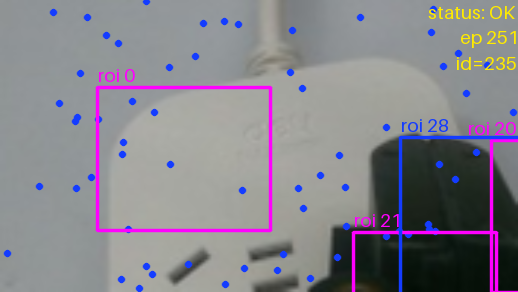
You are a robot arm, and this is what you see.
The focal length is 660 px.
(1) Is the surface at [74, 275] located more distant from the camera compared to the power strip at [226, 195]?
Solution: yes
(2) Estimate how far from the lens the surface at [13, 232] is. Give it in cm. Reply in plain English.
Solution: The surface at [13, 232] sits about 16.1 centimeters away.
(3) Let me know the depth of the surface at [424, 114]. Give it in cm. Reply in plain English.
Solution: Somewhere near 12.2 centimeters.
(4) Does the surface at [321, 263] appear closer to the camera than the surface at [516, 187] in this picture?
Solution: yes
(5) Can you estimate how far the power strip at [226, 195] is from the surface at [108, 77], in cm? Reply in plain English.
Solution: Close to 7.6 centimeters.
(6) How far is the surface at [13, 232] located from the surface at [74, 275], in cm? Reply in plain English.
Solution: Best guess: 2.0 centimeters.
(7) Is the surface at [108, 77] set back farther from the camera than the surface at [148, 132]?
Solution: yes
